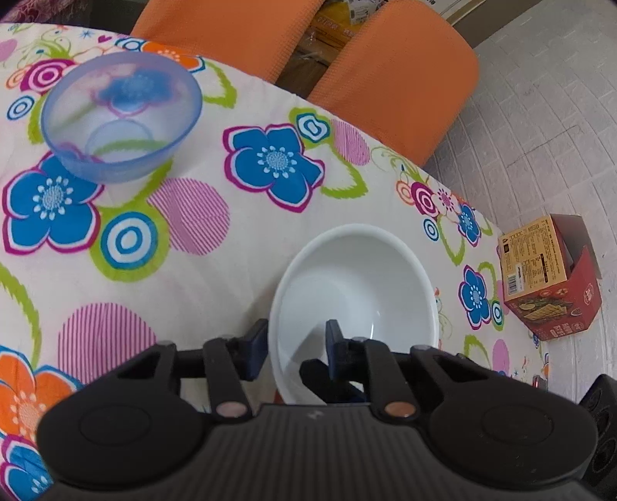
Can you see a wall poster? no
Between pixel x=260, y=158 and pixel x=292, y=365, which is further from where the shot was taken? pixel x=260, y=158
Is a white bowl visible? yes
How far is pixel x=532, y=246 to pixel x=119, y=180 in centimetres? 49.2
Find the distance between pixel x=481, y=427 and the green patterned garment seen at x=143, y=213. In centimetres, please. no green patterned garment visible
